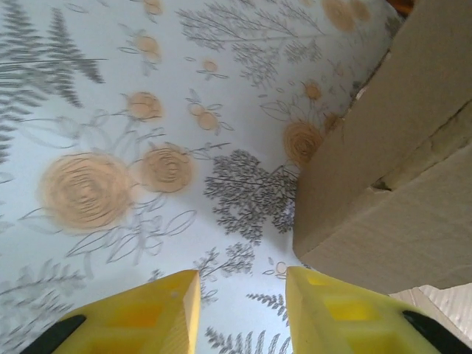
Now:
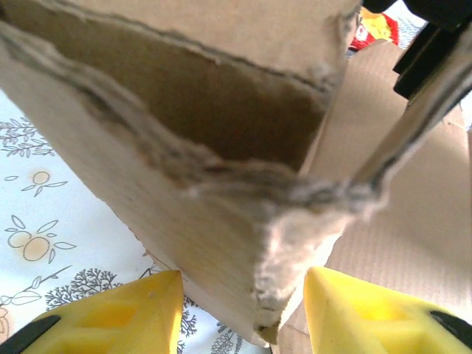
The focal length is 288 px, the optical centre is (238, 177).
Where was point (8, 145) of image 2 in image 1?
[187, 31]
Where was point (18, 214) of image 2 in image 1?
[195, 89]
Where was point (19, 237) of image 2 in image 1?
[196, 107]
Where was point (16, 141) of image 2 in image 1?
[193, 30]
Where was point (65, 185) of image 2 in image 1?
[227, 79]
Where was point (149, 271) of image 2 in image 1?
[282, 166]
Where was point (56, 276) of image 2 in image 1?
[220, 146]
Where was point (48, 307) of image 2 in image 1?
[215, 167]
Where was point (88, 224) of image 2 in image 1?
[242, 116]
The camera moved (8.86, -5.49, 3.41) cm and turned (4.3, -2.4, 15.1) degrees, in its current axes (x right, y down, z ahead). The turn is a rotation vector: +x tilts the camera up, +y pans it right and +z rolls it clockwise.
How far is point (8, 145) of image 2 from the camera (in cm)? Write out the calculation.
Match in image 1: (187, 31)
Lens distortion: small
With the camera's turn undone = (187, 31) rotated by (-4.3, 2.4, -15.1) degrees = (169, 74)
Parallax in x = 169 - 8 = 161 px
Pixels from centre = 169 - 238 = -69 px
Depth = (focal length × move right - pixels from centre × move ahead) / parallax = (288 × 8.86 - (-69) × 3.41) / 161 = (2551.68 - (-235.29)) / 161 = 2786.97 / 161 = 17.3 cm
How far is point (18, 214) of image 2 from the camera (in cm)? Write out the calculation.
Match in image 1: (195, 89)
Lens distortion: small
With the camera's turn undone = (195, 89) rotated by (-4.3, 2.4, -15.1) degrees = (190, 125)
Parallax in x = 190 - 18 = 172 px
Pixels from centre = 190 - 238 = -48 px
Depth = (focal length × move right - pixels from centre × move ahead) / parallax = (288 × 8.86 - (-48) × 3.41) / 172 = (2551.68 - (-163.68)) / 172 = 2715.36 / 172 = 15.8 cm
